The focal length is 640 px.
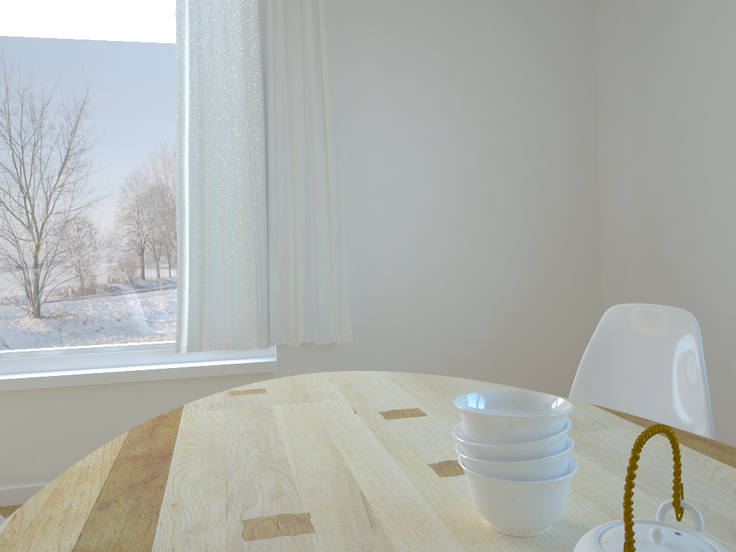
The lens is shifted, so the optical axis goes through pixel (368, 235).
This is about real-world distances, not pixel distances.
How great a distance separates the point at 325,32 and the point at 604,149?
5.05ft

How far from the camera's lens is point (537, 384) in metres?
3.25

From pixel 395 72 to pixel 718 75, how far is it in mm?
1388

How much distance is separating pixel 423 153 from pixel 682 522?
2435 millimetres

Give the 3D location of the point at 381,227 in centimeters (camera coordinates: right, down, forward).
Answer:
(6, -4, 307)

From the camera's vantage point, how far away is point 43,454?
2730 millimetres

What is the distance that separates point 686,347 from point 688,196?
1.29 meters

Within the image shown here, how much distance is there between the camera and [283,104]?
290 centimetres

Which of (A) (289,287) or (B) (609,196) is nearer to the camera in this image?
(A) (289,287)

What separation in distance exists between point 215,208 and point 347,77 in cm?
89

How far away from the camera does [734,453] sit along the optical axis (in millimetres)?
1061

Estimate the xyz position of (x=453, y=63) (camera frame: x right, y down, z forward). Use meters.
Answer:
(0.42, -0.86, 3.16)

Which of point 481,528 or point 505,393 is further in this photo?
point 505,393

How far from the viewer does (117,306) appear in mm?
2889

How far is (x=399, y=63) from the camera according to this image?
3.10 m

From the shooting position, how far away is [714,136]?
8.38ft

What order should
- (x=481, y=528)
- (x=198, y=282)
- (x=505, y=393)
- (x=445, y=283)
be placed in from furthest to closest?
(x=445, y=283), (x=198, y=282), (x=505, y=393), (x=481, y=528)

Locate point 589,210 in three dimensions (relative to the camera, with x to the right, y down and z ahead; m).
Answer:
(1.16, -0.13, 3.33)

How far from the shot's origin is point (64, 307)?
2.84 meters

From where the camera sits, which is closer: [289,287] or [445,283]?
[289,287]

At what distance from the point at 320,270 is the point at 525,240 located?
42.4 inches

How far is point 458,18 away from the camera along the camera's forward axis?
3.17 meters

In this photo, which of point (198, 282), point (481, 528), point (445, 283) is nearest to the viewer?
point (481, 528)
